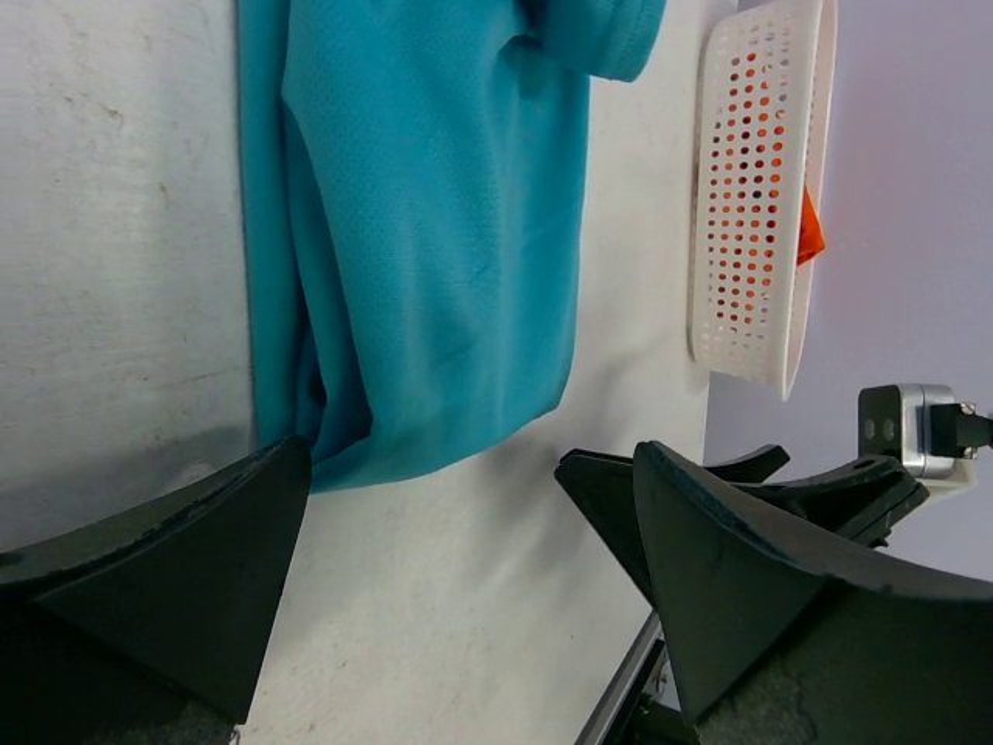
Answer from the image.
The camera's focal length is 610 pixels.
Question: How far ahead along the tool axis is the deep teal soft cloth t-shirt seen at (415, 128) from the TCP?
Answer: About 6.3 cm.

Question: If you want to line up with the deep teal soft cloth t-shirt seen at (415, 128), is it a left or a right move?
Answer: Going by the photo, left.

